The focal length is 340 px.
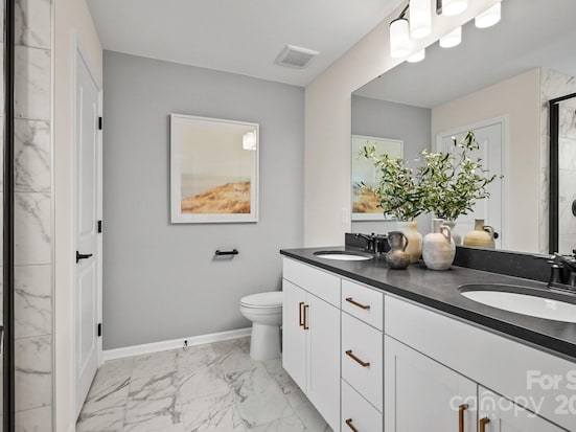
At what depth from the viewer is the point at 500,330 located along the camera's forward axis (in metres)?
0.81

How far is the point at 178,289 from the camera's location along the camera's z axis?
2.92m

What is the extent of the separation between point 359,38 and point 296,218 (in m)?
1.66

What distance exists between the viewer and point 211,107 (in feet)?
9.90

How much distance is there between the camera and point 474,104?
5.32 ft

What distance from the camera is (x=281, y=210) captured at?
10.8 feet

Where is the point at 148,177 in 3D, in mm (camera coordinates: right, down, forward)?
(-1141, -319, 2816)

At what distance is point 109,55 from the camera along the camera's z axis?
2686 millimetres

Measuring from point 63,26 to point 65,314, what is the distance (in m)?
1.35

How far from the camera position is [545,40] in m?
1.31

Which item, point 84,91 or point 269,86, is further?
point 269,86

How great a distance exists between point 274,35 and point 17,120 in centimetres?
171

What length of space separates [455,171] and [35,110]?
6.29 ft

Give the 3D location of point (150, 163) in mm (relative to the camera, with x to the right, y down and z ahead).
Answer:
(-1132, -431, 2815)

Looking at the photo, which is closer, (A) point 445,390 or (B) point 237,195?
(A) point 445,390

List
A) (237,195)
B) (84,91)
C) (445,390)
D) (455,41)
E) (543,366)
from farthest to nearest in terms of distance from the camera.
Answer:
(237,195) → (84,91) → (455,41) → (445,390) → (543,366)

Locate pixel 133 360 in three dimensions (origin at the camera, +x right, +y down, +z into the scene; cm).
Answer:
(-121, 113, 269)

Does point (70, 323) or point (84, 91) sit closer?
point (70, 323)

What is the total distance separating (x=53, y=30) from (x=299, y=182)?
2.24 metres

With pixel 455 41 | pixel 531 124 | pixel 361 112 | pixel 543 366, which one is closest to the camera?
pixel 543 366

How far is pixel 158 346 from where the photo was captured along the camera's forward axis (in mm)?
2843

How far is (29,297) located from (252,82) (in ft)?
8.11

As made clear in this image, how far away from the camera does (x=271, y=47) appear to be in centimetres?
261
